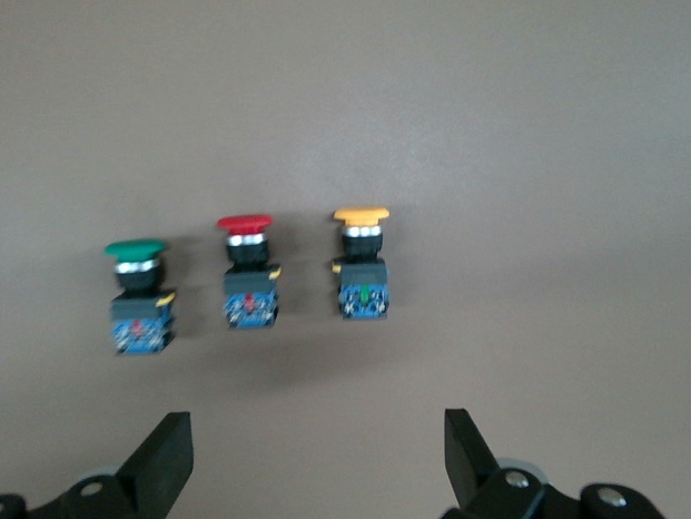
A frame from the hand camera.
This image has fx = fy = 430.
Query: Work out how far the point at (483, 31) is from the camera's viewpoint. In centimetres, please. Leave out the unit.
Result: 31.5
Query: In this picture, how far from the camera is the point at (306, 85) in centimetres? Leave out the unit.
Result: 31.3
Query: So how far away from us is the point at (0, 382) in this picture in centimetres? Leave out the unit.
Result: 32.8
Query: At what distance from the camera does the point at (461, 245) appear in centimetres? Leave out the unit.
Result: 33.5
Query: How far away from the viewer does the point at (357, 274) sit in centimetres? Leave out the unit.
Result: 30.6
